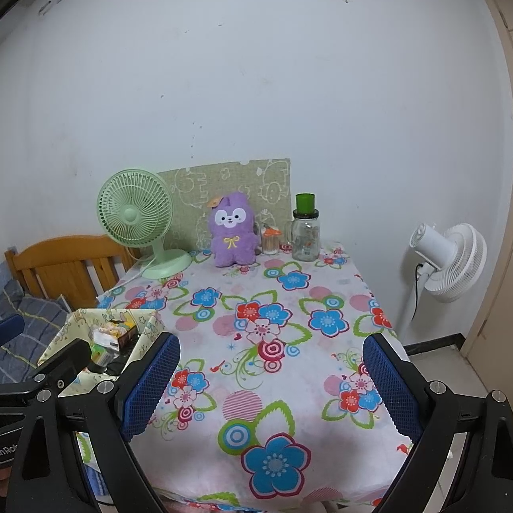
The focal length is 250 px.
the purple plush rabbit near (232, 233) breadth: 13.0 cm
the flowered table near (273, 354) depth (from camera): 40.3 cm
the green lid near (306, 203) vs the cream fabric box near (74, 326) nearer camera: the cream fabric box
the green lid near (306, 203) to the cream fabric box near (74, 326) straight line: 61.6 cm
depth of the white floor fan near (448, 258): 64.6 cm
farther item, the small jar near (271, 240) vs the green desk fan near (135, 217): the small jar
